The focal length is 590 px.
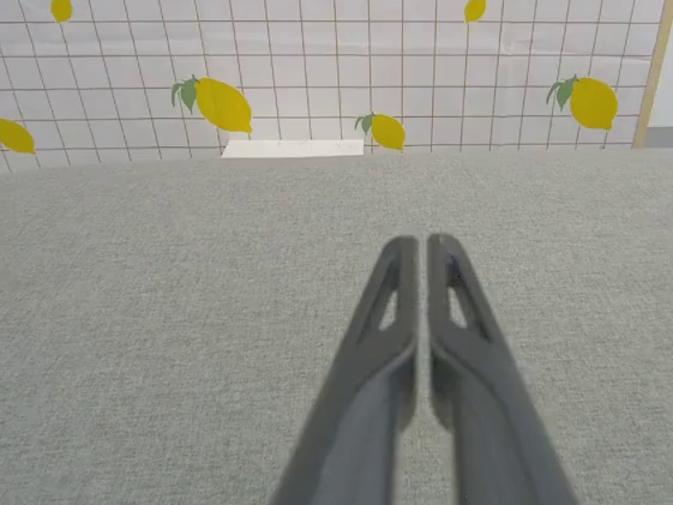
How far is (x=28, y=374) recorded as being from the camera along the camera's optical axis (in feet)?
0.880

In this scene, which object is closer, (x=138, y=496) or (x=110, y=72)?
(x=138, y=496)

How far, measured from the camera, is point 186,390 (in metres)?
0.250

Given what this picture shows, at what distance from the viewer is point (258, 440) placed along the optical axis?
0.744 feet

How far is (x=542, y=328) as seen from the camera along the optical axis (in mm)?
257

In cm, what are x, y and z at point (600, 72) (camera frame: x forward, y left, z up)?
(85.4, -41.0, 28.0)

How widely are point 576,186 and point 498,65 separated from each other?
0.556 metres

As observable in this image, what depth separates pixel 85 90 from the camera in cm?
91.6

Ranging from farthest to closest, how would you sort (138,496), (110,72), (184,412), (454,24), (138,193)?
(110,72)
(454,24)
(138,193)
(184,412)
(138,496)

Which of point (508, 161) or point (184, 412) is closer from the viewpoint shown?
point (184, 412)

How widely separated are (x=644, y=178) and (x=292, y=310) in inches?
10.11

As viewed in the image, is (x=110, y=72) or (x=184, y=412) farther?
(x=110, y=72)

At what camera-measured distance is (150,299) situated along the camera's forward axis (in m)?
0.300

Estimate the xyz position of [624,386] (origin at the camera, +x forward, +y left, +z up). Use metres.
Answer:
(0.227, -0.115, -0.054)

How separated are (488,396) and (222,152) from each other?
0.935 metres

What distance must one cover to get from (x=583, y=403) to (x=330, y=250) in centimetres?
15.2

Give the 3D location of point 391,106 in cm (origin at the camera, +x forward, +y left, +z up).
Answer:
(90.7, -8.8, 23.2)

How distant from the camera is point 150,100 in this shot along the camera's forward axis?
92.0 centimetres

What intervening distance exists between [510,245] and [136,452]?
0.202 meters

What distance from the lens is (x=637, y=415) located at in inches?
8.48

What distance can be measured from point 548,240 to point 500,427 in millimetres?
265

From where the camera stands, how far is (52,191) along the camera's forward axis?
16.49 inches

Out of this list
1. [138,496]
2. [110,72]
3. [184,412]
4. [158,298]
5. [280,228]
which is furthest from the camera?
[110,72]
